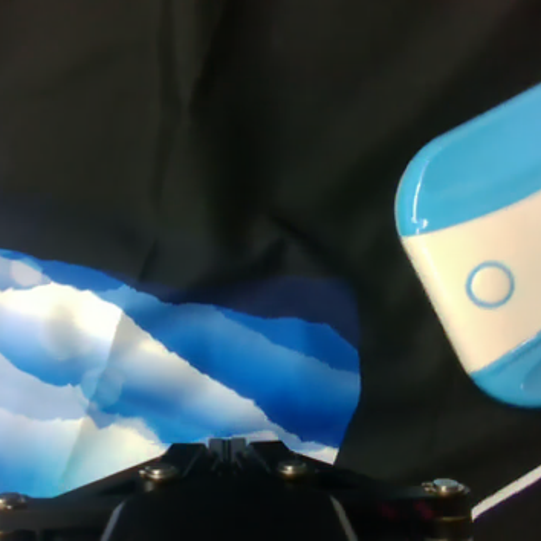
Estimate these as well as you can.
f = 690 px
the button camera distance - 0.396 m.
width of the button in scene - 0.027 m.
